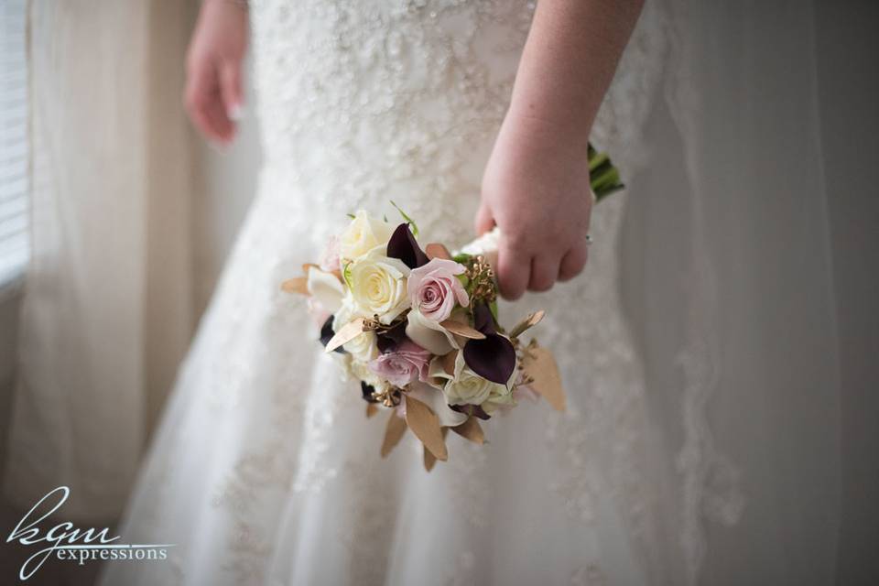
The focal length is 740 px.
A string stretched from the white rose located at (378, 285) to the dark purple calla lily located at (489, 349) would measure 86 mm.
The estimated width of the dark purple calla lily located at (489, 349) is 33 mm.
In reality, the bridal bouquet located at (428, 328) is 200 mm wide.
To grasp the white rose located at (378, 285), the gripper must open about 49 mm.
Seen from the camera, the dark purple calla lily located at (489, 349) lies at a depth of 497 mm.
